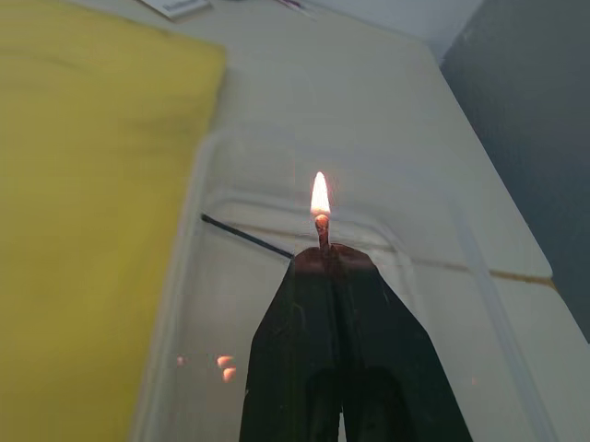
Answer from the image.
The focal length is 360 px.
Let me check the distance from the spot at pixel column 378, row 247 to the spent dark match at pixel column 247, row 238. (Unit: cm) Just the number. 9.2
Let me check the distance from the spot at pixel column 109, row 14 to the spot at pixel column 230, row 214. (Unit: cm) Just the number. 24.1
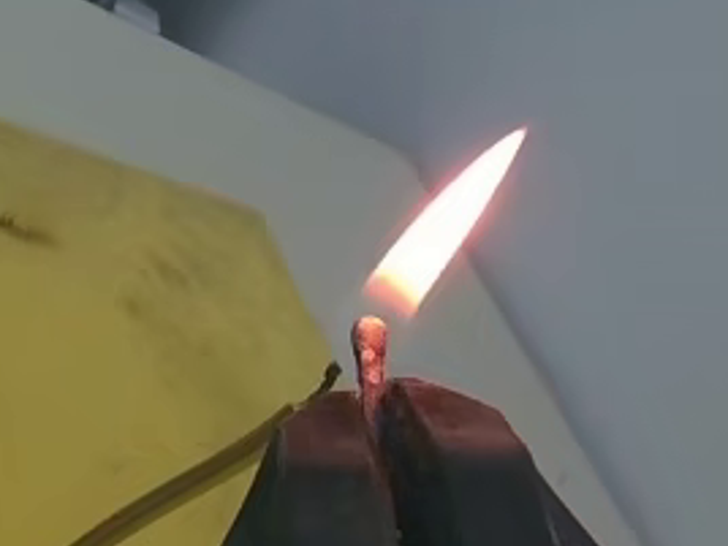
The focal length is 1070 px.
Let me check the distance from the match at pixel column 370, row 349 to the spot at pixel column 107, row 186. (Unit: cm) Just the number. 38.7
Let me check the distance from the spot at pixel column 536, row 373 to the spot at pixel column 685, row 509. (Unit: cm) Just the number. 13.5
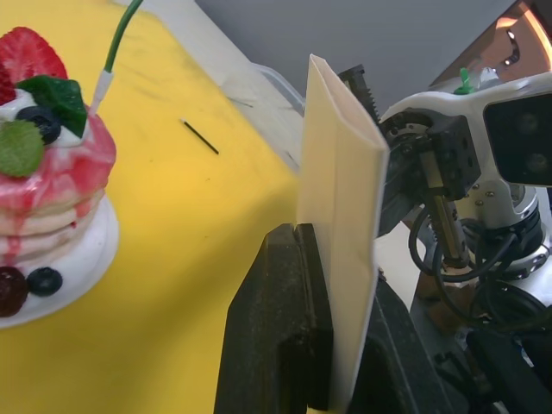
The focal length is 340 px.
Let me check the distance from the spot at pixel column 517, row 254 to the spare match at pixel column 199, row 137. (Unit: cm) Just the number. 30.6
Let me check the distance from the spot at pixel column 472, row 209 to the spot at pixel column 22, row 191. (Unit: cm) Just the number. 28.0
